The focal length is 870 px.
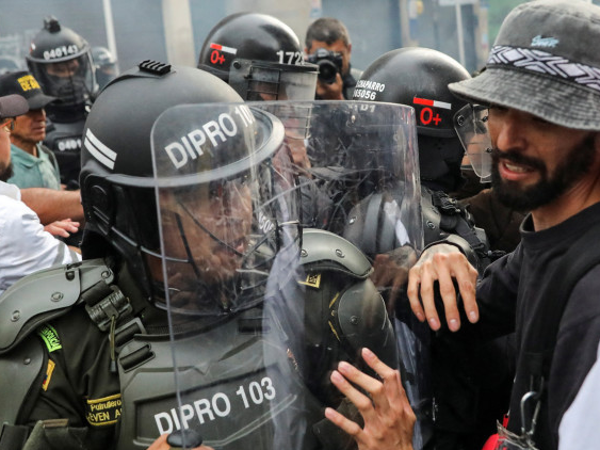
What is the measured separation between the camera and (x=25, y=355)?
1.84 m

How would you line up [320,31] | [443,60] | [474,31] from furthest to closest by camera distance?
[474,31], [320,31], [443,60]

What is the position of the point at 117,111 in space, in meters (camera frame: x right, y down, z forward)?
(-0.39, -0.24, 1.89)

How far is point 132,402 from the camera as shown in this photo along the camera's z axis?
1.80 metres

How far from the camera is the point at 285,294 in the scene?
1.48 m

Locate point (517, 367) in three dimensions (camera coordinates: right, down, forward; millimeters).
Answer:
(401, 262, 1584)

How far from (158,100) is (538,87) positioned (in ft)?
2.61

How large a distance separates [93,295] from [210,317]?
0.46m

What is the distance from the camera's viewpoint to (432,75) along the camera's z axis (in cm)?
312

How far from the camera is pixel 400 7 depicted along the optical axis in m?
26.7

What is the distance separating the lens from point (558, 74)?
62.5 inches

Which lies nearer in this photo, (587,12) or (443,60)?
(587,12)

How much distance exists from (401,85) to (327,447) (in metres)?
1.86

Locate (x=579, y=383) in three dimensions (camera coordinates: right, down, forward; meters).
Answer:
(0.45, 0.26, 1.39)

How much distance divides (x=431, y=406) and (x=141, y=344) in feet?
2.01

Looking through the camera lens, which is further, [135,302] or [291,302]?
[135,302]

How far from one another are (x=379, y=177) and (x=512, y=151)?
0.87ft

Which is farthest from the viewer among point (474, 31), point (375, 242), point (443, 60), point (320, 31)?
point (474, 31)

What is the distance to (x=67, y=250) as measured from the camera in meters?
3.07

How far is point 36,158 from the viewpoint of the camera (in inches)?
195

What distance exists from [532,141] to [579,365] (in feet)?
1.49

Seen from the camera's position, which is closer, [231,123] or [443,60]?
[231,123]

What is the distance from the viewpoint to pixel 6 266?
2772mm
